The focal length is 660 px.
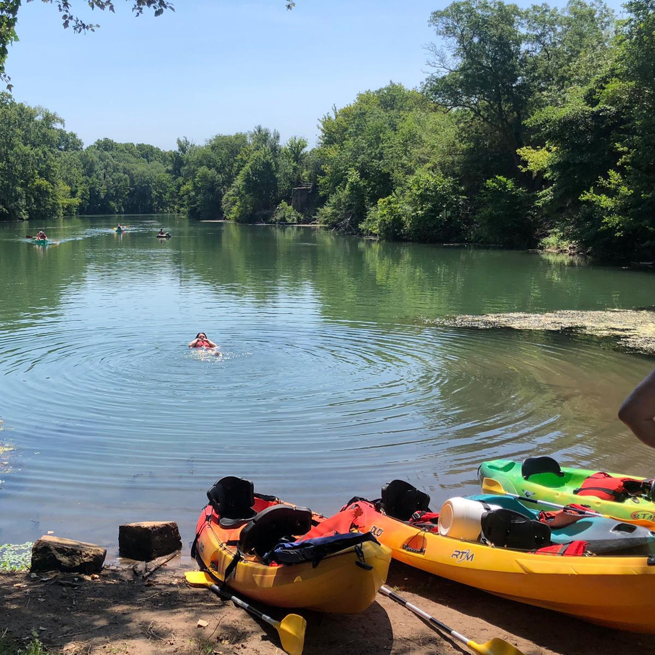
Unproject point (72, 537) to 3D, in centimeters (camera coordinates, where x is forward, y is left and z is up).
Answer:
(590, 229, -189)

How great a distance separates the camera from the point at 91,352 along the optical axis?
13250mm

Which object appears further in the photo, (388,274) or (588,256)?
(588,256)

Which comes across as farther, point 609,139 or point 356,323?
point 609,139

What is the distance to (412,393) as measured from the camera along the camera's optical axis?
35.2 ft

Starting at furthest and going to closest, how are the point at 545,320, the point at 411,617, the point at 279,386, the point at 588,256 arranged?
the point at 588,256 > the point at 545,320 > the point at 279,386 > the point at 411,617

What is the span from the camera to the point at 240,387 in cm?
1112

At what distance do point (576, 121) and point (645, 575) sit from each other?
30.4 m

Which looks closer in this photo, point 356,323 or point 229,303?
point 356,323

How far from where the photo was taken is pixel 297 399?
10.4 m

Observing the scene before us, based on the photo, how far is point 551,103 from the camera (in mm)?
37969

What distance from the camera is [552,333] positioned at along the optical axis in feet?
51.1

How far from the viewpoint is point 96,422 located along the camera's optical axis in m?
9.12

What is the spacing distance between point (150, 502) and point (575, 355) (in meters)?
9.57

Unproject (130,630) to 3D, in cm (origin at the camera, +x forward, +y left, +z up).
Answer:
(397, 119, -184)

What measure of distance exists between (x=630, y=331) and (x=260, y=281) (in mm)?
14248

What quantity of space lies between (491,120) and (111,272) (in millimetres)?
26707

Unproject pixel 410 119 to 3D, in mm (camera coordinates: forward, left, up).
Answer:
(55844, -7085, 17678)

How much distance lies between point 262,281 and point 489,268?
1063 cm

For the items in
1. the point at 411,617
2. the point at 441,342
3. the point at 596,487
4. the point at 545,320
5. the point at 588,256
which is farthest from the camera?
the point at 588,256

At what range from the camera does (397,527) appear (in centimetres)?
556

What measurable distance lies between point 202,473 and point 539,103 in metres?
38.6

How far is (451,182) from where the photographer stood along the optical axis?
43969mm
